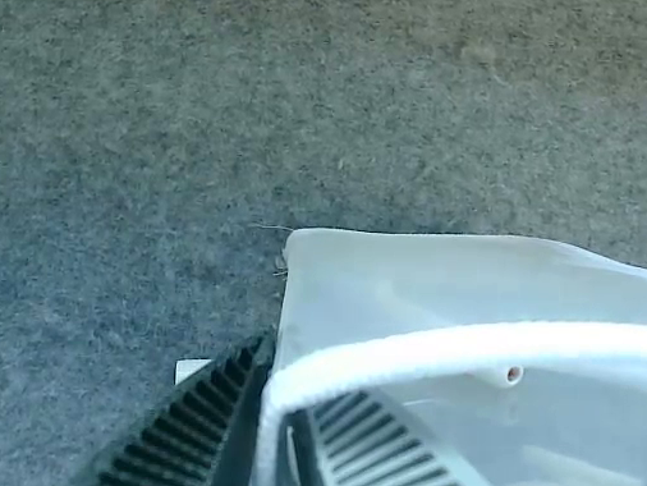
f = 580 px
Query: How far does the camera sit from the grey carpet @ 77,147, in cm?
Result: Around 26.7cm.
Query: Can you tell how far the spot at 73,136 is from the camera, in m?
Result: Around 0.269m.
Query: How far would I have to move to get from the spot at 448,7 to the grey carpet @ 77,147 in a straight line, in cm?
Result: Around 22.2cm.
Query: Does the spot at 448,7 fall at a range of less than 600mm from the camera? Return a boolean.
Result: True
